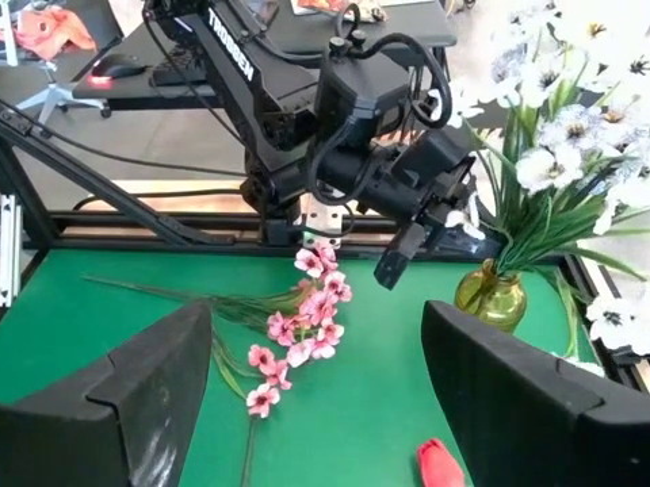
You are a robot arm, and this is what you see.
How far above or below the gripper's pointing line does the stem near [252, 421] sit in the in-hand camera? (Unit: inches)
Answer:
10.7 down
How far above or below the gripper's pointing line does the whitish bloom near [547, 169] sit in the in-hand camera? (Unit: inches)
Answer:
0.2 up
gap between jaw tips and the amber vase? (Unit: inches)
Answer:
14.3
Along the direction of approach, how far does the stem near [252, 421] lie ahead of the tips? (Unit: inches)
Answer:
10.5
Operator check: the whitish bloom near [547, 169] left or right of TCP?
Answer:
right
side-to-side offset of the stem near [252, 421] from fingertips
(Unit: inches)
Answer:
1.5 to the left
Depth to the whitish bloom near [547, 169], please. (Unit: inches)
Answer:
11.0
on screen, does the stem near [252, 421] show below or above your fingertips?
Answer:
below
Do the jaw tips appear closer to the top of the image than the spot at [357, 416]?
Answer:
yes
